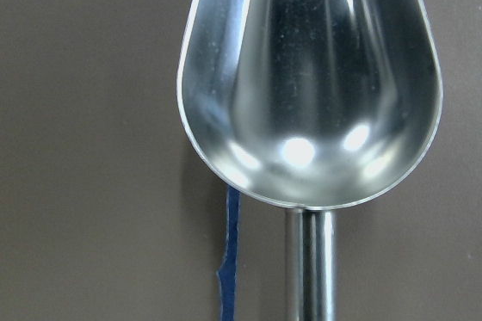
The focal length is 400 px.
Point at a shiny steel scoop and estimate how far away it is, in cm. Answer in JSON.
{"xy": [311, 81], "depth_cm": 17.1}
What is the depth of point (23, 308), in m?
0.200
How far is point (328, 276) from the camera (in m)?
0.127
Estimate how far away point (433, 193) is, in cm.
20.4
